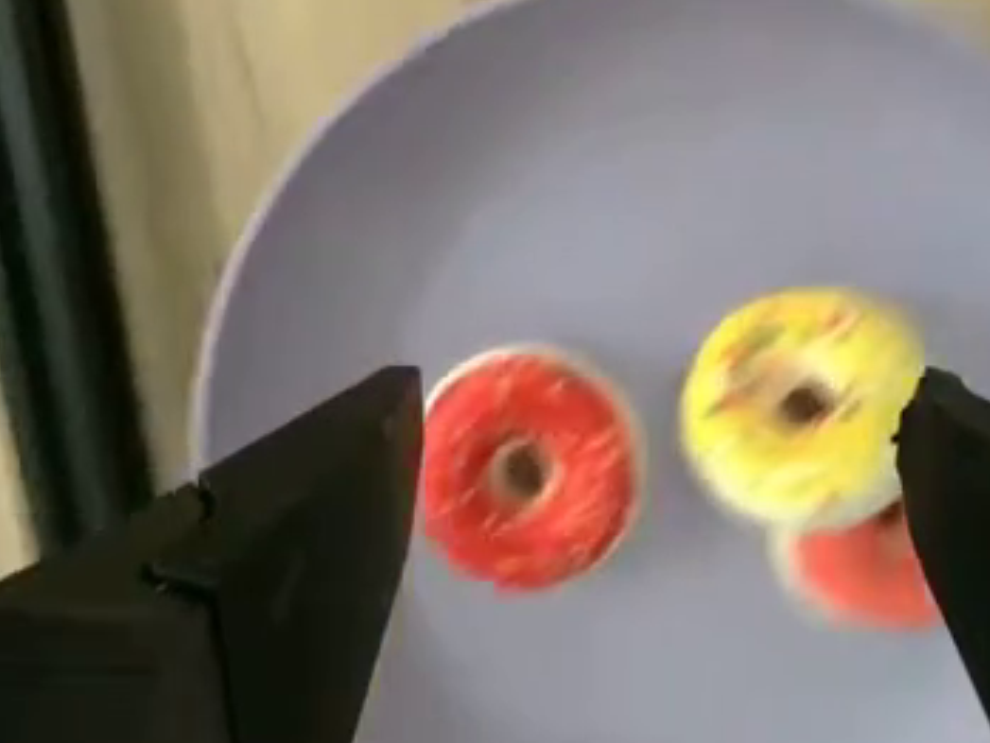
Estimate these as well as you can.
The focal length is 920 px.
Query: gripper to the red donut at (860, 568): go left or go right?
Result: Right
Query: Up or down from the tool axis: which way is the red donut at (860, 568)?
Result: Down
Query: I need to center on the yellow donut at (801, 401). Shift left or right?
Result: Right
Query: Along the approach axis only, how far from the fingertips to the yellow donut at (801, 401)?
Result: 57 mm
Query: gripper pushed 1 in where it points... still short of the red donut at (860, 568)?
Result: Yes
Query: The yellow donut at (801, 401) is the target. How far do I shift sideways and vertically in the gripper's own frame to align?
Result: 29 mm to the right and 29 mm down
